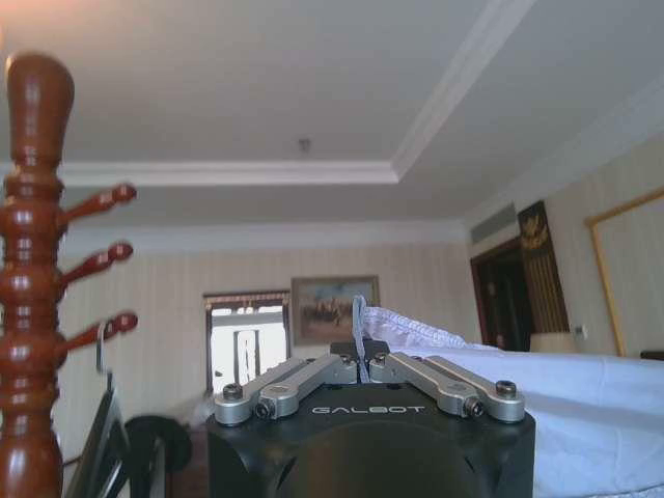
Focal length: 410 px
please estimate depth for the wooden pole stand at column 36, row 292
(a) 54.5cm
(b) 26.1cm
(a) 54.5cm
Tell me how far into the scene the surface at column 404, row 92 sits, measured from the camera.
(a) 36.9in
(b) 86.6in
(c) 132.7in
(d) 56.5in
(b) 86.6in
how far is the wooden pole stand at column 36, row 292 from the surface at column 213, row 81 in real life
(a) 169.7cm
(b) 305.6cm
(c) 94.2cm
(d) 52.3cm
(a) 169.7cm
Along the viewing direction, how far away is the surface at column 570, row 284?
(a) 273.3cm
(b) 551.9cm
(a) 273.3cm
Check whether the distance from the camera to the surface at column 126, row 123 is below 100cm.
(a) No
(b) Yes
(a) No
